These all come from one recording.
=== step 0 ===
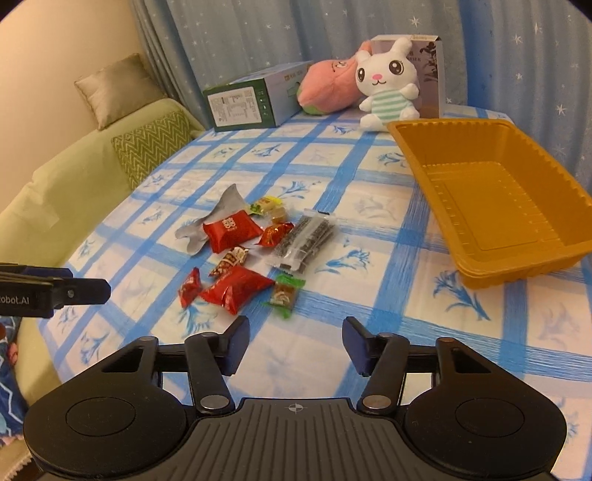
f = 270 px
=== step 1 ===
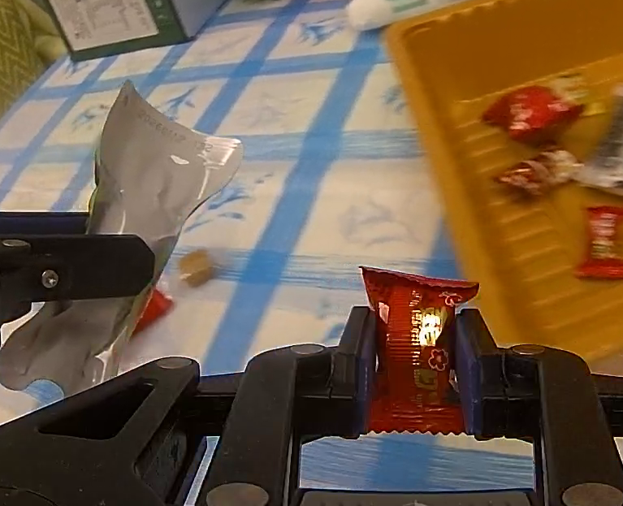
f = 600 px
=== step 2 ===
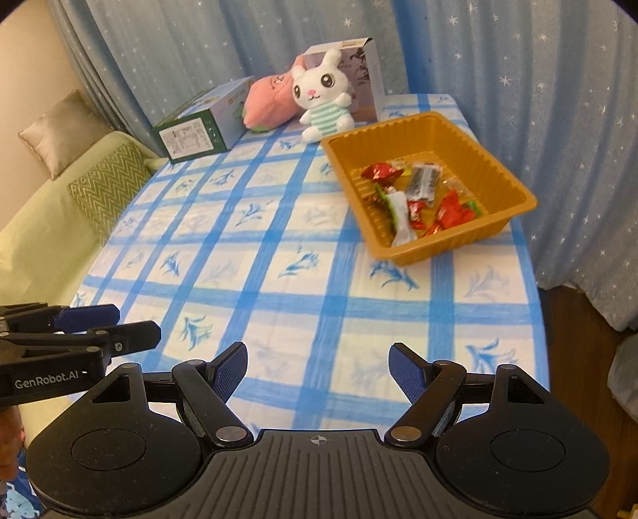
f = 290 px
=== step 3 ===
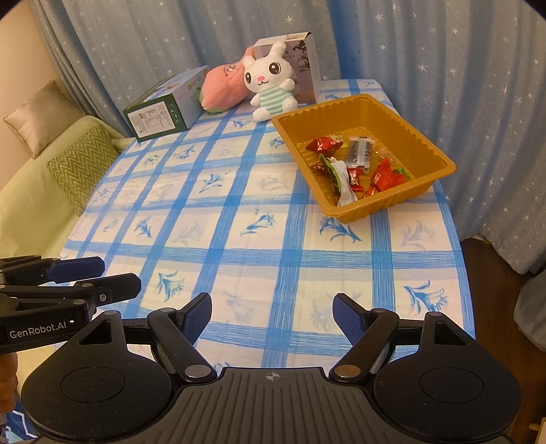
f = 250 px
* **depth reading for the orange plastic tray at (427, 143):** 32.5 cm.
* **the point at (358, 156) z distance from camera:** 39.7 cm.
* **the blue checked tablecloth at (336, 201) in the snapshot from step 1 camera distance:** 39.8 cm.
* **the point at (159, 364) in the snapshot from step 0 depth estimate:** 7.8 cm.
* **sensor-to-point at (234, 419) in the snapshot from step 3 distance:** 4.1 cm.
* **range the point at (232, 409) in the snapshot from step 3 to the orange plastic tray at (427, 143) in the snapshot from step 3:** 41.5 cm.
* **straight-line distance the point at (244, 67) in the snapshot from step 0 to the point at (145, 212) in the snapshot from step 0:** 91.0 cm.
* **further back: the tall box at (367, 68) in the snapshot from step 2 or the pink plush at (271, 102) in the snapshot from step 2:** The pink plush.
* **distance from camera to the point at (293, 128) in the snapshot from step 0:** 57.2 cm.
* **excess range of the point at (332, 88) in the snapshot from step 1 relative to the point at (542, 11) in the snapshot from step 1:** 11.3 cm.
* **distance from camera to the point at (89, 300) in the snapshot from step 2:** 47.6 cm.
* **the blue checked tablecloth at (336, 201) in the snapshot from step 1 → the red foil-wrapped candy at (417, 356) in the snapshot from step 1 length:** 26.5 cm.
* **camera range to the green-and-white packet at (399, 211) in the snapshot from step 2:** 36.3 cm.
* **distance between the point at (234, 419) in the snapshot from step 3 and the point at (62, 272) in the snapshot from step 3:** 20.0 cm.
